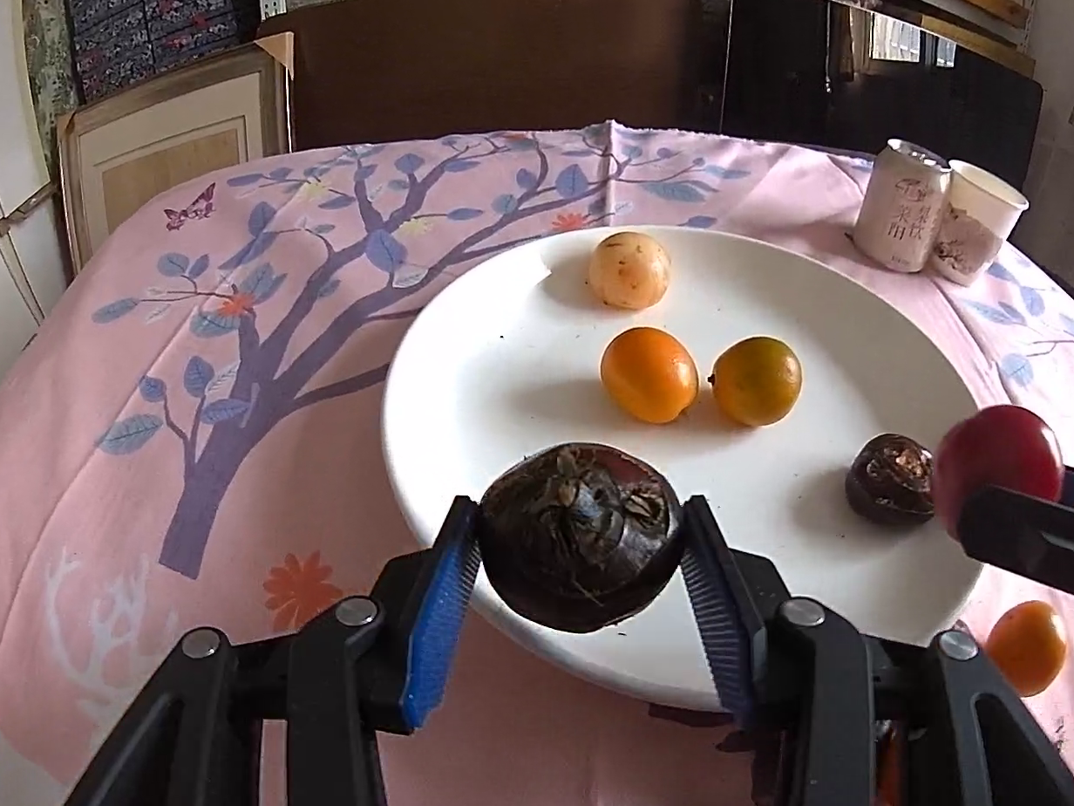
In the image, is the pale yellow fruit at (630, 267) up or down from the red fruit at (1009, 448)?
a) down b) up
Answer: b)
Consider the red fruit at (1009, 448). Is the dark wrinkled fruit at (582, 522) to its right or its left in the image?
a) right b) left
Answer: b)
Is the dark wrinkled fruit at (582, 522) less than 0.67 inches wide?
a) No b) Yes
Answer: a)
